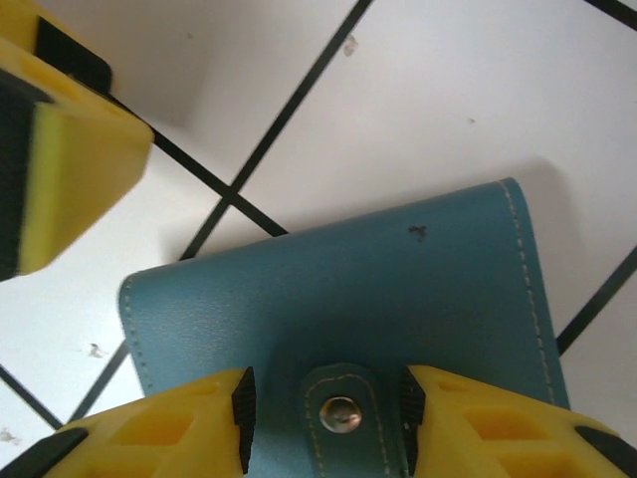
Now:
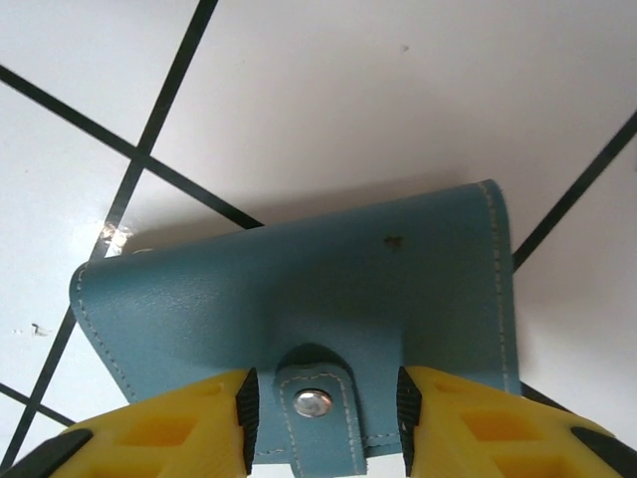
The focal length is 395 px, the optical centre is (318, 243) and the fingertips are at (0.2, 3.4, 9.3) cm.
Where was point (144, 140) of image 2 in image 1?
[237, 181]
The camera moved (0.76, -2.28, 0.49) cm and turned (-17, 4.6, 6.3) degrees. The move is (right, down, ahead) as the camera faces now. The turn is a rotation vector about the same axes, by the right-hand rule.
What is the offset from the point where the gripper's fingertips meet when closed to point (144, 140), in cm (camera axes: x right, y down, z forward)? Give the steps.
Same point in image 1: (237, 181)
Lens distortion: small
Without the rotation = (237, 181) rotated by (17, -4.6, -6.3) degrees = (180, 61)
Shift in y = 61 - 140 = -79 px
Pixels from centre = 61 - 243 = -182 px
Depth = (focal length * move down - pixels from centre * move ahead) / shift = (395 * (-2.28) - (-182) * 0.49) / (-79) = (-900.6 - (-89.18)) / (-79) = -811.42 / (-79) = 10.3 cm
Right of the camera = (x - centre x) * depth / focal length = (144 - 318) * 10.3 / 395 = -4.5 cm
Down from the camera = (y - centre y) * depth / focal length = (140 - 243) * 10.3 / 395 = -2.7 cm
From the fingertips = (right, down, depth) - fingertips = (-4.5, -2.7, 10.3) - (0.2, 3.4, 9.3) = (-4.7, -6.1, 1.0) cm
Would closing now pinch that exact spot? no
